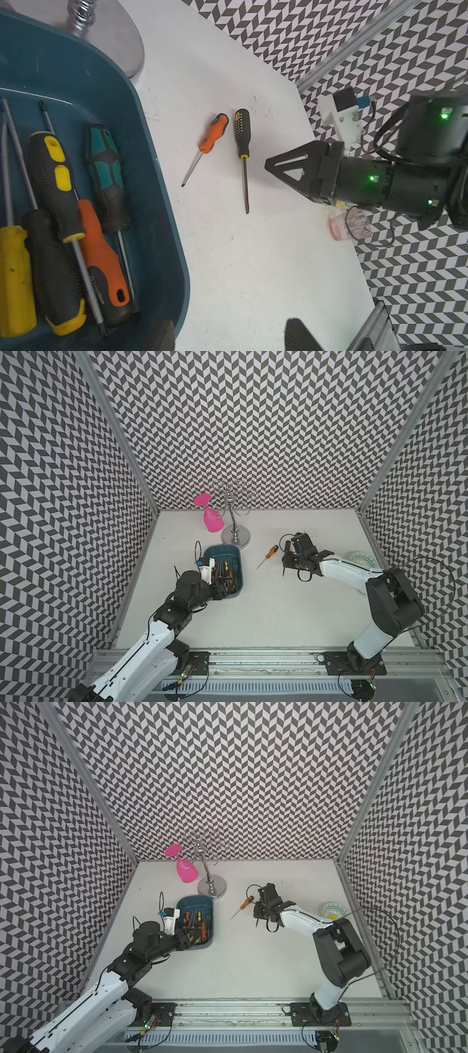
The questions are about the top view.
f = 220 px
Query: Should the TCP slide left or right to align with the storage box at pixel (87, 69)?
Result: left
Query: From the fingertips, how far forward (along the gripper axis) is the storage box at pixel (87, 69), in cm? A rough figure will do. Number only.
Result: 17
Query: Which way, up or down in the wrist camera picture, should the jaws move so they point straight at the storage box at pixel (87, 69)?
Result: up
